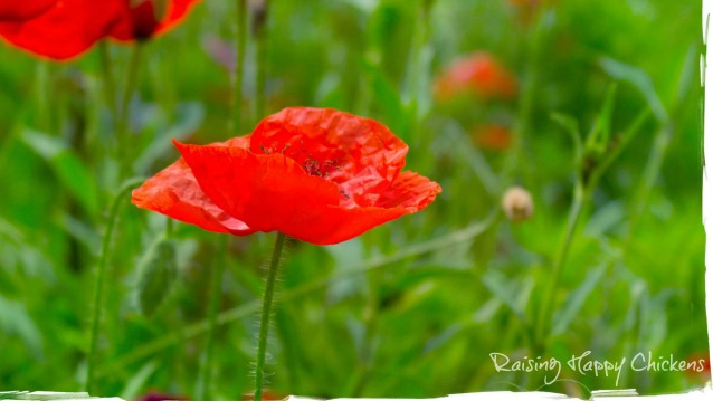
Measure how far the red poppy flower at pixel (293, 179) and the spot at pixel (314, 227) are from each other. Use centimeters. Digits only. 1.7
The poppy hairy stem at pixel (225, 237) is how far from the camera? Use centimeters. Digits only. 53.8
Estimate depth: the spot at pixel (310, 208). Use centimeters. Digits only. 41.9
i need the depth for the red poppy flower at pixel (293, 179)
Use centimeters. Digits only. 41.7
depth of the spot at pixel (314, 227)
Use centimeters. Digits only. 42.4
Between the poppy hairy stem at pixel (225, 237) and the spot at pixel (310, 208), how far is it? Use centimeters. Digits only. 12.3
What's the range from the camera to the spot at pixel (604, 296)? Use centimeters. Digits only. 62.3
